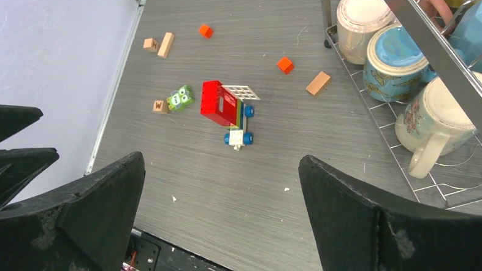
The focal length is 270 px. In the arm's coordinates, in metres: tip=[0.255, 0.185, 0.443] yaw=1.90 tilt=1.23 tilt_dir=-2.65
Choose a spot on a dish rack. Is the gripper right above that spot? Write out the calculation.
Dish rack: pixel (436, 43)
Going straight down, the gripper lands at: (315, 199)
Error right in the picture ≈ 0.132 m
Error up in the picture ≈ 0.079 m
Picture right, in the arm's axes = (cos(yaw), sin(yaw)) = (cos(1.90), sin(1.90)) = (-0.323, 0.946)
Picture up, in the arm's axes = (-sin(yaw), cos(yaw)) = (-0.946, -0.323)
Move = error right · picture right + error up · picture up = 0.132 · (-0.323, 0.946) + 0.079 · (-0.946, -0.323) = (-0.117, 0.099) m
Goal = tip + move = (0.255, 0.185) + (-0.117, 0.099) = (0.138, 0.284) m
Length of the move = √((-0.117)² + 0.099²) = 0.153 m
Lined up (within 0.02 m)? 0.153 ≥ 0.02, so no
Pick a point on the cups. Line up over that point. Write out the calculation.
Cups: pixel (429, 121)
Going straight down, the gripper lands at: (315, 199)
Error right in the picture ≈ 0.166 m
Error up in the picture ≈ 0.078 m
Picture right, in the arm's axes = (cos(yaw), sin(yaw)) = (cos(1.90), sin(1.90)) = (-0.323, 0.946)
Picture up, in the arm's axes = (-sin(yaw), cos(yaw)) = (-0.946, -0.323)
Move = error right · picture right + error up · picture up = 0.166 · (-0.323, 0.946) + 0.078 · (-0.946, -0.323) = (-0.127, 0.132) m
Goal = tip + move = (0.255, 0.185) + (-0.127, 0.132) = (0.128, 0.317) m
Length of the move = √((-0.127)² + 0.132²) = 0.183 m
Lined up before the move (within 0.02 m)? 0.183 ≥ 0.02, so no
